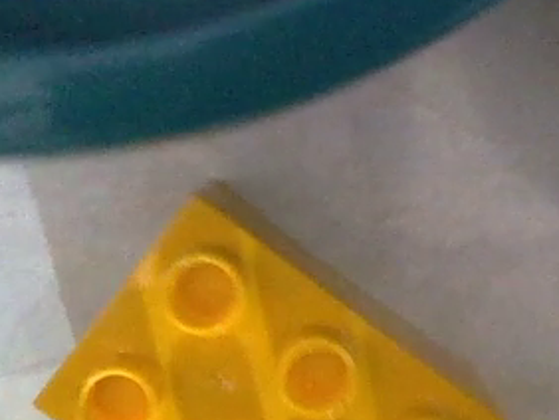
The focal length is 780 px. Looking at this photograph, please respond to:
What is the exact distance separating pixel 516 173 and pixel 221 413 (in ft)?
0.170

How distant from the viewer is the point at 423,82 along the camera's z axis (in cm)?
10.7

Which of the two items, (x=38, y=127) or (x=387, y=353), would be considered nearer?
(x=38, y=127)

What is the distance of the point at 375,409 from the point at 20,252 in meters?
0.053

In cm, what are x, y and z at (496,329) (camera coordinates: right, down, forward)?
(3.1, 1.7, 11.1)

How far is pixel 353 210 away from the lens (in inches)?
4.30

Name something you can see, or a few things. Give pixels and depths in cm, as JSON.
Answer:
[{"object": "yellow lego", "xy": [270, 415], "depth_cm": 10.3}]

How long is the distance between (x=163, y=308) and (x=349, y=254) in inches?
1.05

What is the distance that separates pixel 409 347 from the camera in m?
0.111

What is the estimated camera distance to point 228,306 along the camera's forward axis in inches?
3.99

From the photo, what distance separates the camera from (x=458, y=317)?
0.111m

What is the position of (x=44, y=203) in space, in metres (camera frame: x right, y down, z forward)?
(-0.032, -0.001, 0.110)

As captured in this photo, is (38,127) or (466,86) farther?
(466,86)

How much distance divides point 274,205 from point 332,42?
6.8cm

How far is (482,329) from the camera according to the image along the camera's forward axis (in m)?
0.111

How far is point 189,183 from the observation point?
109 mm

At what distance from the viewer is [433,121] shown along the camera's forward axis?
107mm

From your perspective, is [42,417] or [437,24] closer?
[437,24]
